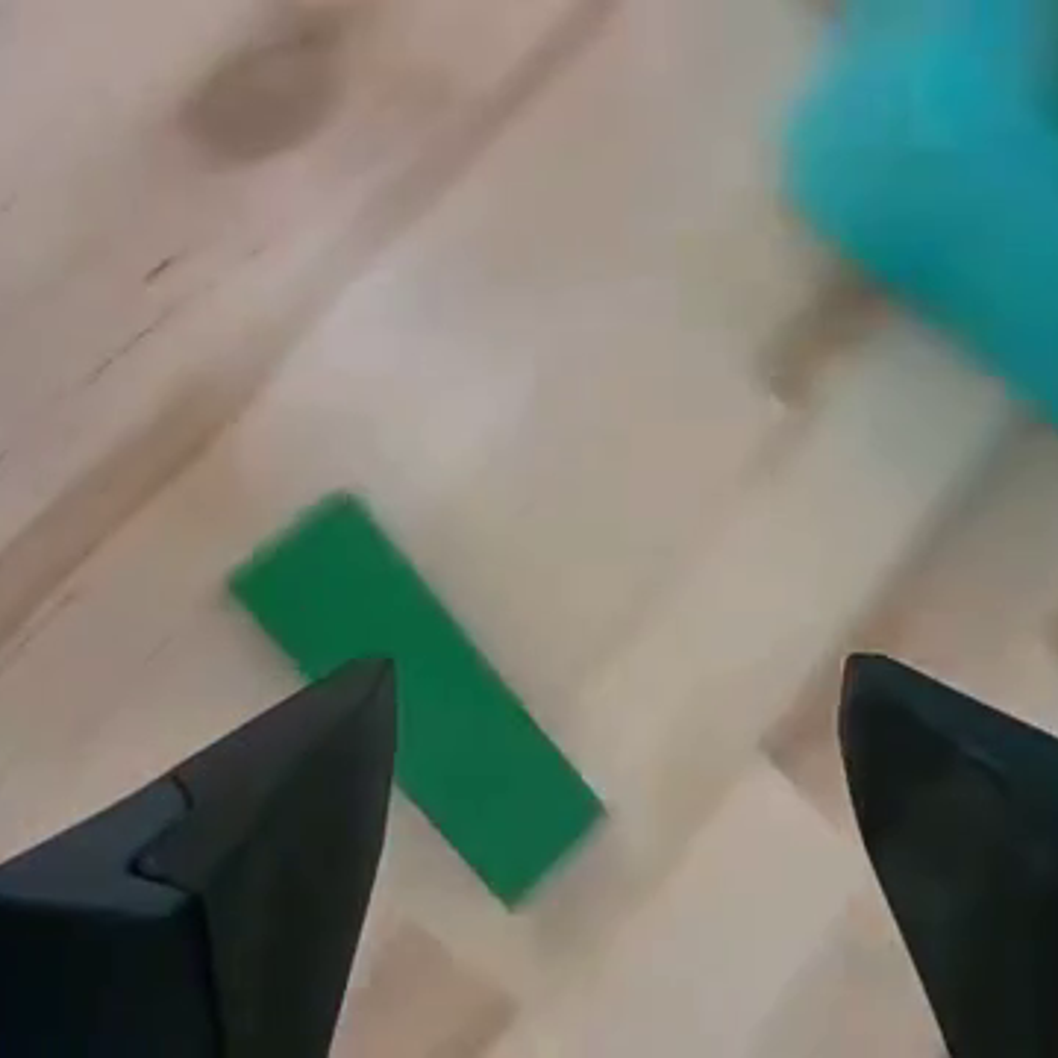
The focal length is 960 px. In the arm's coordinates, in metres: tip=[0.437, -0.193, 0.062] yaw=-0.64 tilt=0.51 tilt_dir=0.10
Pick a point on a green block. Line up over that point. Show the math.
Green block: pixel (421, 692)
Spot straight below the gripper: (458, 641)
Gap right in the image ≈ -0.007 m
Gap up in the image ≈ -0.009 m
Image right, in the arm's axes = (cos(yaw), sin(yaw)) = (cos(-0.64), sin(-0.64)) = (0.802, -0.597)
Image up, in the arm's axes = (-sin(yaw), cos(yaw)) = (0.597, 0.802)
Move = gap right · image right + gap up · image up = -0.007 · (0.802, -0.597) + (-0.009) · (0.597, 0.802) = (-0.011, -0.003) m
Goal = tip + move = (0.437, -0.193) + (-0.011, -0.003) = (0.426, -0.196) m
Length of the move = √((-0.011)² + (-0.003)²) = 0.011 m
Lined up to begin with (within 0.02 m)? 0.011 < 0.02, so yes
